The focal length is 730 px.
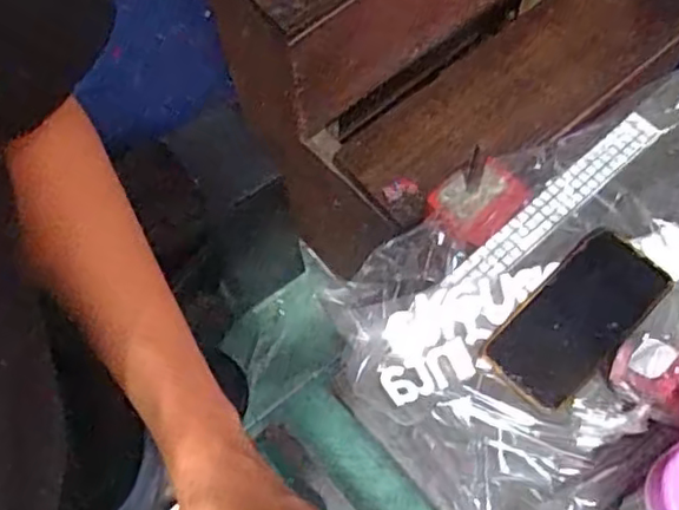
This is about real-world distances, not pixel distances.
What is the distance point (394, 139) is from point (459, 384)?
0.650 m

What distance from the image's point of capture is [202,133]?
1183 mm

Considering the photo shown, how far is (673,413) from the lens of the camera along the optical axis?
21.08 inches

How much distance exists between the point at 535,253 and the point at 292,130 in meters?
0.605

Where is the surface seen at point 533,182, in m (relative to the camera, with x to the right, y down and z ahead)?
(0.178, -0.067, 0.668)

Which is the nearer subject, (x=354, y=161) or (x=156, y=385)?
(x=156, y=385)

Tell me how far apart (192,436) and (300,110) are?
0.765 m

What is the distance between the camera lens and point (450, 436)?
56.4 cm

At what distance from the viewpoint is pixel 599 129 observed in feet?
2.292

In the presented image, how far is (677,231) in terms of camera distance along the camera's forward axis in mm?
634

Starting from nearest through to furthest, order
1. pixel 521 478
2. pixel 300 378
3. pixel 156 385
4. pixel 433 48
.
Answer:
pixel 156 385 → pixel 521 478 → pixel 433 48 → pixel 300 378

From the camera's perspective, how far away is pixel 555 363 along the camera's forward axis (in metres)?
0.588

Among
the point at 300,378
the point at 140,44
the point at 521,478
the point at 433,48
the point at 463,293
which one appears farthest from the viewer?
the point at 300,378

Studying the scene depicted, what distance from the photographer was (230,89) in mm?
1156

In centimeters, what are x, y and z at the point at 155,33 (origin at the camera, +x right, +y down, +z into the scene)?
(-27.6, -33.1, 109.2)

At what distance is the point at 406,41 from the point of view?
117.3 cm

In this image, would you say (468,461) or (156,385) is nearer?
(156,385)

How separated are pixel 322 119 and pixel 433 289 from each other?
617 mm

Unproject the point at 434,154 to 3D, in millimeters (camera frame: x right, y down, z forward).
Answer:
(150, -159, 1148)

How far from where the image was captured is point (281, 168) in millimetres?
1221

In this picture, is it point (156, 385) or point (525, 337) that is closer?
point (156, 385)

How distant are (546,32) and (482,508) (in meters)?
0.930

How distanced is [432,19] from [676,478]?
0.955 meters
